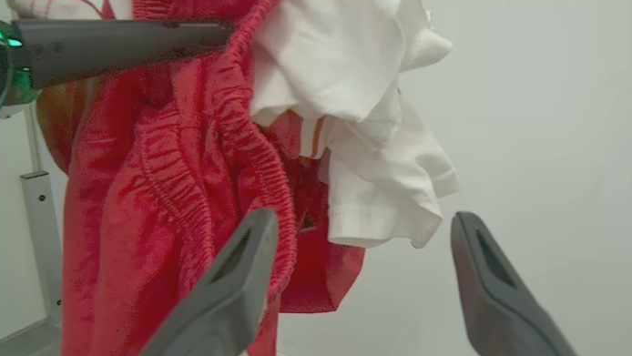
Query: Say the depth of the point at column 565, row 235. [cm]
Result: 52.9 centimeters
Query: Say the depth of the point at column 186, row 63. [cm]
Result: 18.7 centimeters
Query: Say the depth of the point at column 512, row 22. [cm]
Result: 51.4 centimeters
